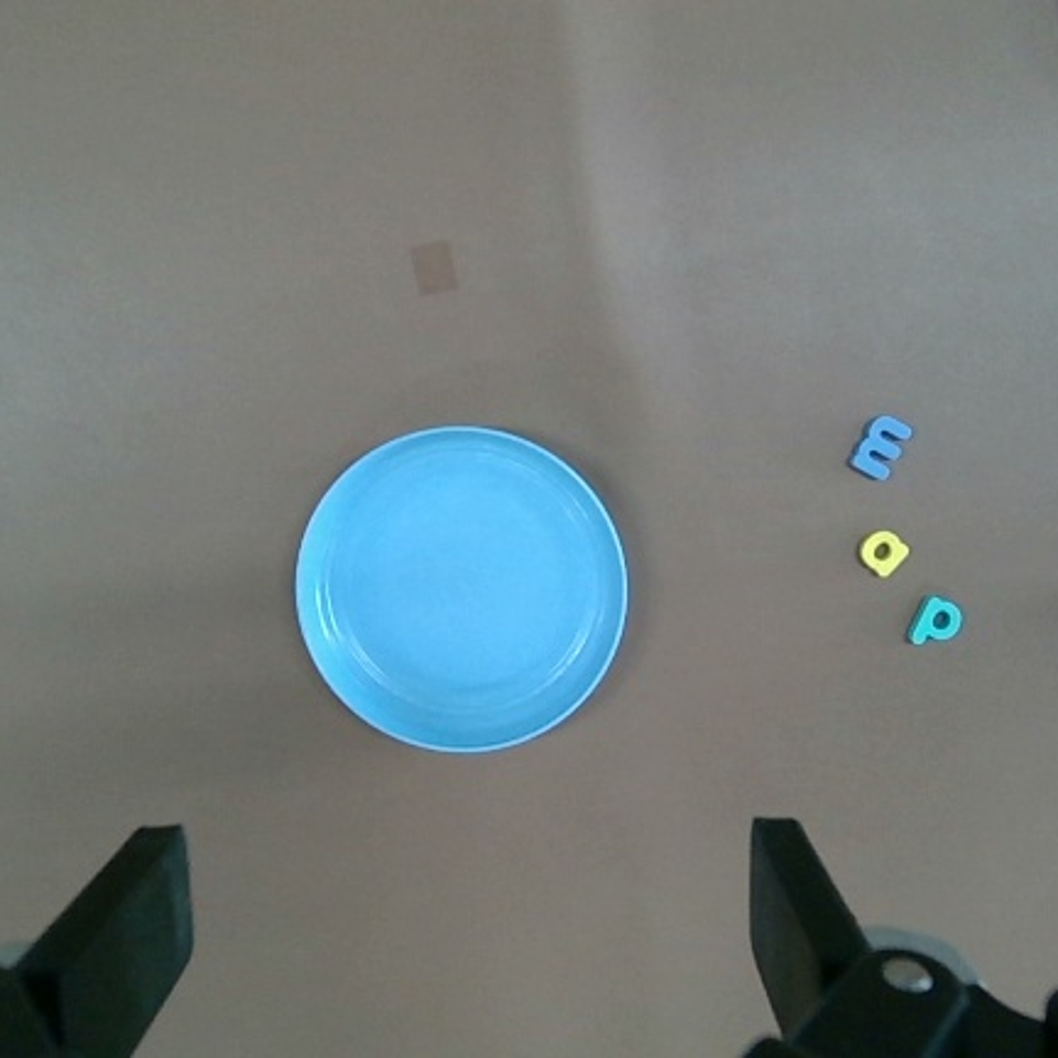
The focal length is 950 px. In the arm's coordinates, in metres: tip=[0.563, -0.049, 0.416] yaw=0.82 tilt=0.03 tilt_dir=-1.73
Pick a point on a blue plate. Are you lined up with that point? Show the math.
Blue plate: at (464, 591)
Where the gripper would land: (536, 510)
Error right in the image ≈ -0.046 m
Error up in the image ≈ -0.049 m
Image right, in the arm's axes = (cos(yaw), sin(yaw)) = (cos(0.82), sin(0.82)) = (0.682, 0.731)
Image up, in the arm's axes = (-sin(yaw), cos(yaw)) = (-0.731, 0.682)
Move = error right × image right + error up × image up = -0.046 × (0.682, 0.731) + (-0.049) × (-0.731, 0.682) = (0.004, -0.067) m
Goal = tip + move = (0.563, -0.049) + (0.004, -0.067) = (0.567, -0.116) m
Distance to move = √(0.004² + (-0.067)²) = 0.067 m
Lined up (within 0.02 m)? 0.067 ≥ 0.02, so no
